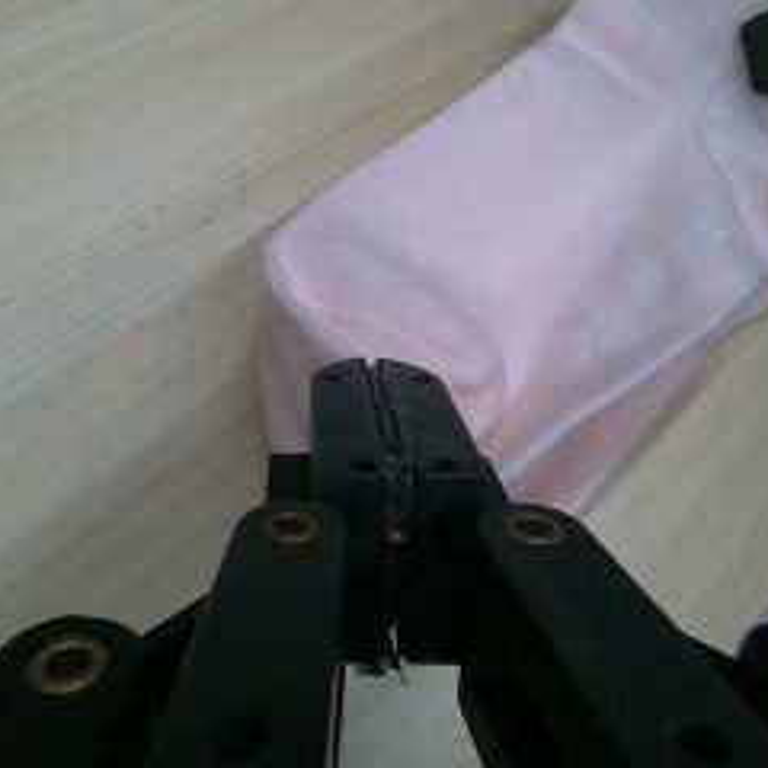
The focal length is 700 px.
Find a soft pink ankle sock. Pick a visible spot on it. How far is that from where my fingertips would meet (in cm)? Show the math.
Where the fingertips would meet: at (369, 430), depth ≈ 11.4 cm
Soft pink ankle sock: at (548, 248), depth ≈ 15.0 cm
Forward = object depth − fingertip depth = 15.0 − 11.4 = 3.6 cm
Right of the fingertips ≈ 4.2 cm
Down from the fingertips ≈ -3.7 cm
Total distance = √(forward² + right² + down²) = √(3.6² + 4.2² + (-3.7)²) = 6.7 cm
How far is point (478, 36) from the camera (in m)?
0.194
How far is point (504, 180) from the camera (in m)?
0.155
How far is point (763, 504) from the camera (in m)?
0.165
